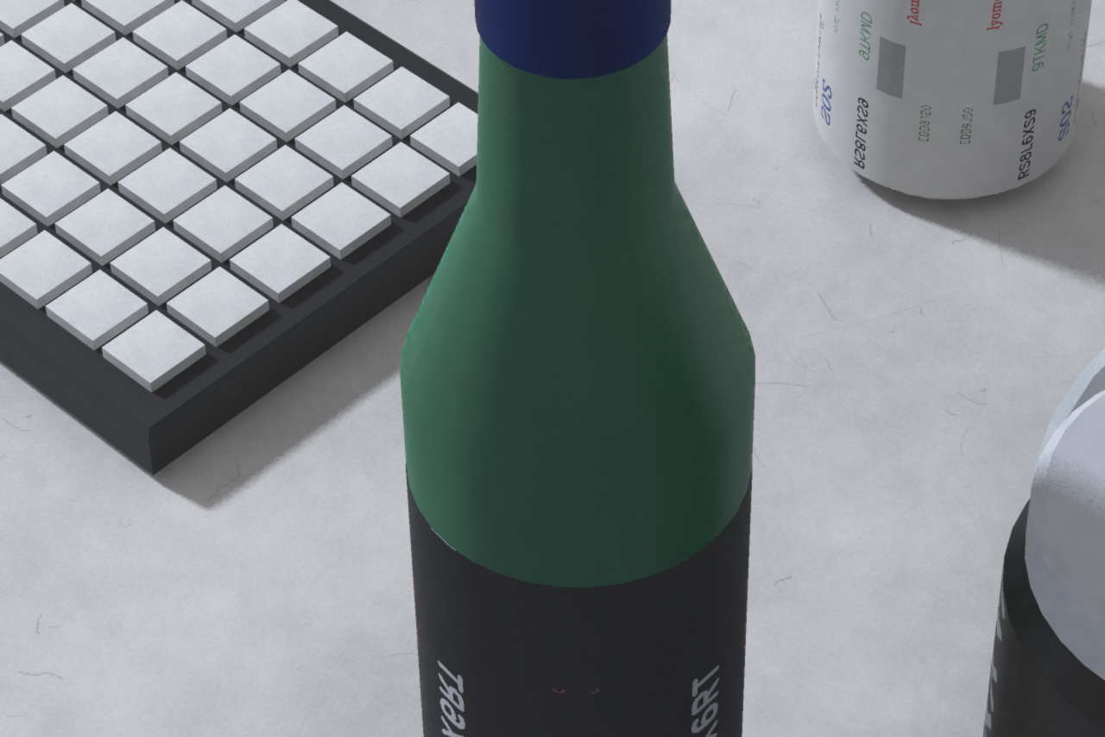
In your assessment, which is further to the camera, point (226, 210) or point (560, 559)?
point (226, 210)

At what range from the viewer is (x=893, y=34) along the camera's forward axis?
77.4cm

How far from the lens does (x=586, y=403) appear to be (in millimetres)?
555

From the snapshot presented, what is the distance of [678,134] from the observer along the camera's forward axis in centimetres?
83.0

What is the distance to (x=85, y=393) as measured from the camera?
75.5 centimetres

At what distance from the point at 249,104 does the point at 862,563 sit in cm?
19.0

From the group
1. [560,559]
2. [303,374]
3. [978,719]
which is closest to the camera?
[560,559]

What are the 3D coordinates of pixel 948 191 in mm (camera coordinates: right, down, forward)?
(92, -41, 802)

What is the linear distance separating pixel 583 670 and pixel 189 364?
0.192m

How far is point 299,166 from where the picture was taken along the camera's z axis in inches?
31.45

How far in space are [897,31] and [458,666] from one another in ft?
0.753

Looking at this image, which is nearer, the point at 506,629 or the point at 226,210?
the point at 506,629

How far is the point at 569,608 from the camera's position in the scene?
582 millimetres

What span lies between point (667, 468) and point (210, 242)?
9.53 inches

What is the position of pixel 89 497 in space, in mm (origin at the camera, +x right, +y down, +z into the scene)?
(-100, 28, 750)

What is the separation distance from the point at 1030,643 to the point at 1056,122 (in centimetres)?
27.4

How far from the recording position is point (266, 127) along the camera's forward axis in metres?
0.812

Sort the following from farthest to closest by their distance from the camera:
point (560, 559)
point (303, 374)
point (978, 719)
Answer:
point (303, 374), point (978, 719), point (560, 559)

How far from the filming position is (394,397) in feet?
2.526

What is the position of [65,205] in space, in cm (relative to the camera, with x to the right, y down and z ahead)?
(-11.1, -3.7, 79.1)

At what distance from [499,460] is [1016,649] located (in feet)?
0.291

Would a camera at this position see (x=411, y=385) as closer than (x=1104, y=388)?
Yes

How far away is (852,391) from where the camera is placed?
0.769 meters
